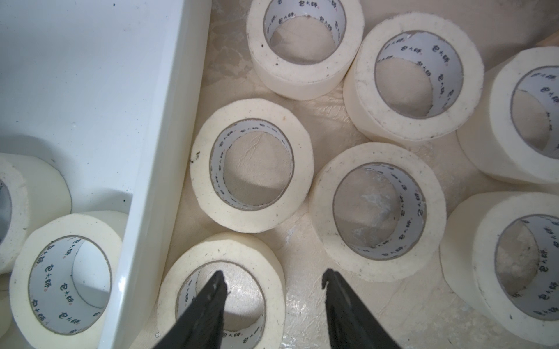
- Compute the depth of the removed roll at pixel (424, 39) in camera coordinates.
- 19.3 cm
- Could you tell me how far to the left or right the masking tape roll at pixel (495, 304) is from the fingers?
- 18.3 cm to the right
- Along the approach axis only, how far from the fingertips to the masking tape roll at pixel (495, 304)?
- 3.9 cm
- Is the gripper currently to the right of the removed roll at pixel (424, 39), so that it must move left?
- no
- Please report the up or down distance, in the wrist camera image, between the gripper's pointing line and the masking tape roll at pixel (495, 304).
- 7.7 cm down
- To point directly at the removed roll at pixel (424, 39), which way does the arm need to shift in the wrist camera view, upward or downward?
- up
